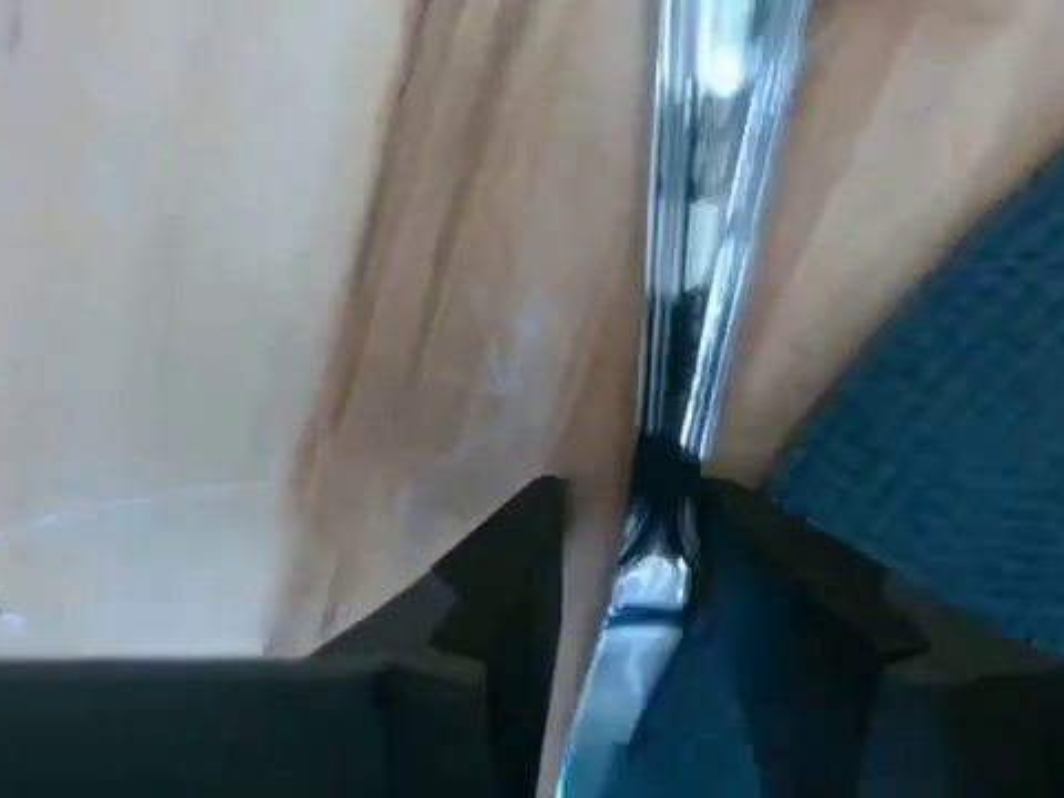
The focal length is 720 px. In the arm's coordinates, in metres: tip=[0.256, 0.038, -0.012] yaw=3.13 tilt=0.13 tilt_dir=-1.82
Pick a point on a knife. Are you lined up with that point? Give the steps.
Knife: at (708, 202)
Where the gripper would land: (642, 520)
Error right in the picture ~ 0.007 m
Error up in the picture ~ 0.046 m
Picture right, in the arm's axes = (cos(yaw), sin(yaw)) = (cos(3.13), sin(3.13)) = (-1.000, 0.012)
Picture up, in the arm's axes = (-sin(yaw), cos(yaw)) = (-0.012, -1.000)
Move = error right * picture right + error up * picture up = 0.007 * (-1.000, 0.012) + 0.046 * (-0.012, -1.000) = (-0.008, -0.046) m
Goal = tip + move = (0.256, 0.038) + (-0.008, -0.046) = (0.248, -0.008) m
Length of the move = sqrt((-0.008)**2 + (-0.046)**2) = 0.047 m
Lined up (within 0.02 m)? 0.047 >= 0.02, so no
